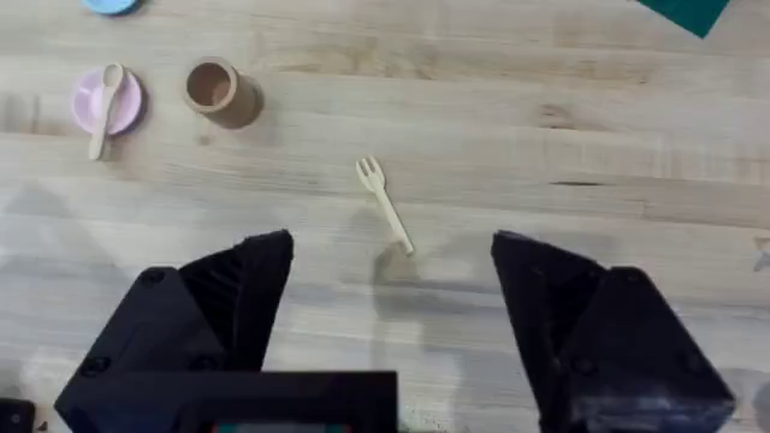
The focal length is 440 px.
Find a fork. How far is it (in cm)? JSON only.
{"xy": [385, 205], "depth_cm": 46.4}
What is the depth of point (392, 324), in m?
0.457
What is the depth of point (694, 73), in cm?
46.6
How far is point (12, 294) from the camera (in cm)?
48.2
